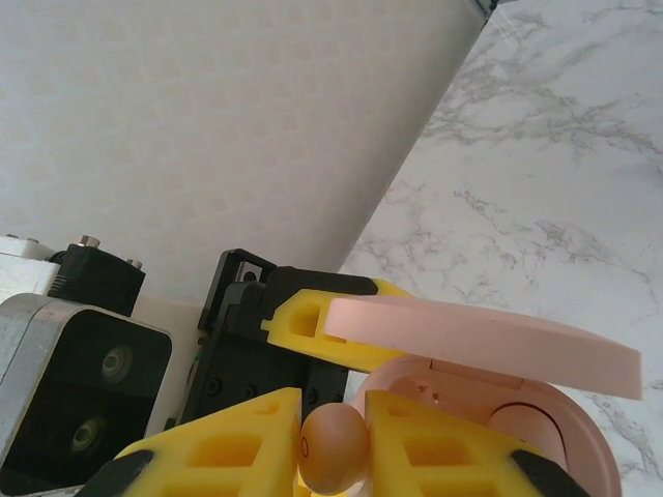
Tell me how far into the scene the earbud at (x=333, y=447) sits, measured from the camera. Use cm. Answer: 8.3 cm
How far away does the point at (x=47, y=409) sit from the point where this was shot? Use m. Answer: 0.092 m
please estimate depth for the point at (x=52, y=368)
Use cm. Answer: 9.3 cm
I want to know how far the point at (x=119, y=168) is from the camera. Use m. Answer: 0.552 m
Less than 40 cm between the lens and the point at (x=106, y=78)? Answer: Nope
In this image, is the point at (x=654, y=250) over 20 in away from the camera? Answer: Nope
